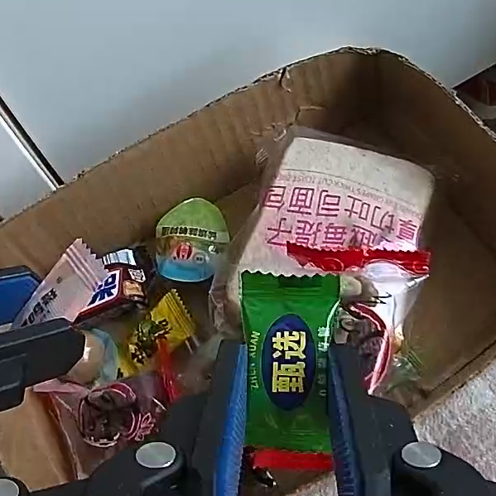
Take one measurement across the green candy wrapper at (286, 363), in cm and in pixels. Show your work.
Real size ≈ 4.3 cm
Edges: (284, 449), (290, 277)
Size in the image = √((290 − 284)² + (449 − 277)²) = 172 px
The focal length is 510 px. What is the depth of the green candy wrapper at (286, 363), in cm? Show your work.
Depth = focal length × real size ÷ size in the image = 510 × 4.3 ÷ 172 = 12.8 cm
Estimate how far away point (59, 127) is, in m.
0.266
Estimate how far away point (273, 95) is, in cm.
26.4
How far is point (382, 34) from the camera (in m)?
0.363
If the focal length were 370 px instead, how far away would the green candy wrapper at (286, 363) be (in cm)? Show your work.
Depth = focal length × real size ÷ size in the image = 370 × 4.3 ÷ 172 = 9.2 cm
